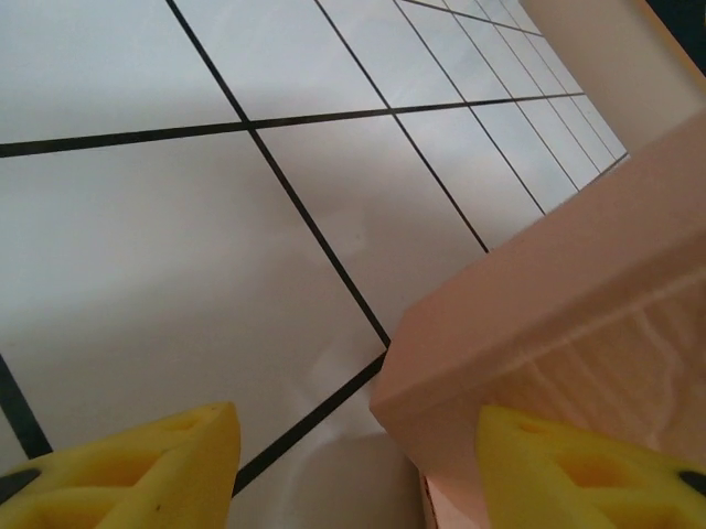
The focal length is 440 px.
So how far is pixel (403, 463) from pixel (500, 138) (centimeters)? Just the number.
25.9
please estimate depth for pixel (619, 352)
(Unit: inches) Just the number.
3.0
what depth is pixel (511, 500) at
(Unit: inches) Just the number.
3.0
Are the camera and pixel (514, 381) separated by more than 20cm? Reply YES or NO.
NO
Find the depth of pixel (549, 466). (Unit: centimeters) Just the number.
6.5
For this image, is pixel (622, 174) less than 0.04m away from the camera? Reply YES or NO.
NO
